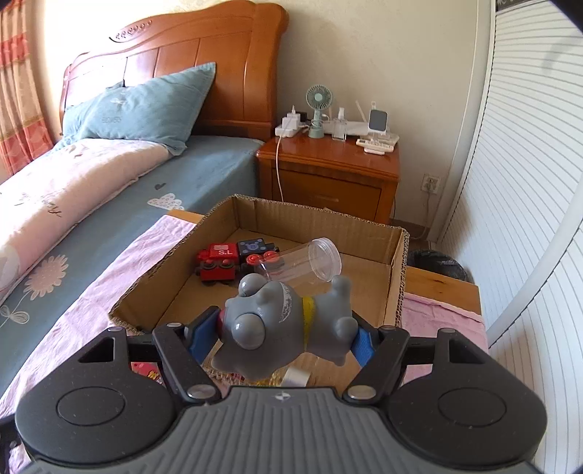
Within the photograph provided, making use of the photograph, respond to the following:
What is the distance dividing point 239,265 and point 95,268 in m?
0.386

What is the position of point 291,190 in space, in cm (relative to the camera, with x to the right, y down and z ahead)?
(3.1, -20.7, 91.6)

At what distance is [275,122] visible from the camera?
40.17 inches

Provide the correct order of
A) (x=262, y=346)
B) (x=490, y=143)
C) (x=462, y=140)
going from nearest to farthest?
1. (x=262, y=346)
2. (x=490, y=143)
3. (x=462, y=140)

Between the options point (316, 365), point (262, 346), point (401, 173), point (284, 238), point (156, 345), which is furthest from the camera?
point (401, 173)

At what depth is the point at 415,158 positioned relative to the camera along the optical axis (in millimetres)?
1052

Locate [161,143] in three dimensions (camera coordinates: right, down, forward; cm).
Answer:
(-43.1, -38.2, 84.7)

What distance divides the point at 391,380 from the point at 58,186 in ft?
2.824

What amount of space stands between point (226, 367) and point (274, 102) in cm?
106.5

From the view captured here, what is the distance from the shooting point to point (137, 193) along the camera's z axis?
2.340 ft

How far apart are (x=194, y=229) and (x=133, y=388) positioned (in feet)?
0.948

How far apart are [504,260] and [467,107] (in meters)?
0.676

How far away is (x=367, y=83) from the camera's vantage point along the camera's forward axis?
920 mm

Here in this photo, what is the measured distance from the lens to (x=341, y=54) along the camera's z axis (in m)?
0.874

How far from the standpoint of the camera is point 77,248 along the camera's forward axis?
53.1 cm

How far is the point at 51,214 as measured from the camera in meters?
0.497

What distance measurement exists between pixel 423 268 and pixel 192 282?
76.5 cm

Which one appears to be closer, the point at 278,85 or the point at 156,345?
the point at 156,345

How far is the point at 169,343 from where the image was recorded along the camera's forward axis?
0.078 meters

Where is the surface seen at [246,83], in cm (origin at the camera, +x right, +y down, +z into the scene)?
(-13.8, -65.0, 90.7)

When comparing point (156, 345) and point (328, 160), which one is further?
point (328, 160)

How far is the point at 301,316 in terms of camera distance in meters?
0.109

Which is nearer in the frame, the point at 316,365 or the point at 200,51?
the point at 316,365
